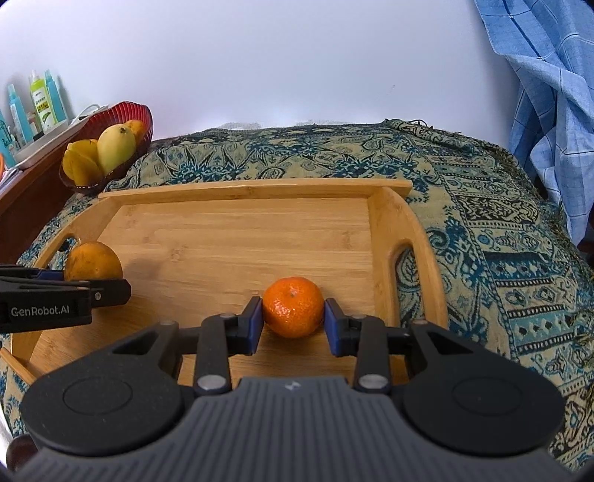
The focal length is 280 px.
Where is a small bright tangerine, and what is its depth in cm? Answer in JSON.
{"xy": [291, 301], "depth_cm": 15.1}
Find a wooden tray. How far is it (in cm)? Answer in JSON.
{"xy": [196, 250], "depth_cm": 23.1}
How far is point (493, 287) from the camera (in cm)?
17.5
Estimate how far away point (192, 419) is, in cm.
4.3
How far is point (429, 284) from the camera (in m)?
0.144
